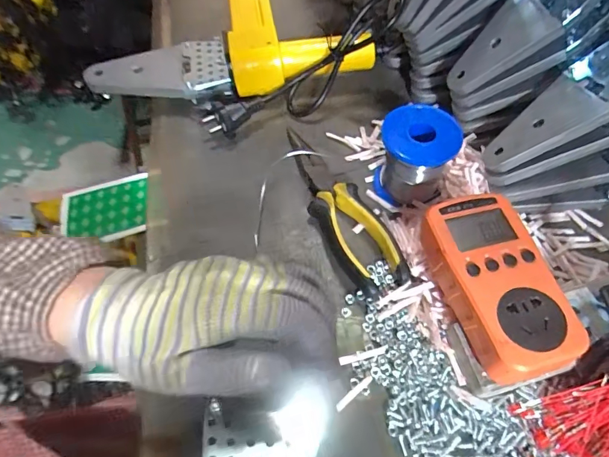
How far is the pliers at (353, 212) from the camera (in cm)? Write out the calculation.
Opposite edges: (287, 131), (377, 291)
Real size across the view ~ 15.0 cm
Size in the image = sqrt((377 - 287)**2 + (291 - 131)**2) = 184 px
Focal length ~ 400 px
Distance = focal length * real size / size in the image = 400 * 15.0 / 184 = 32.6 cm
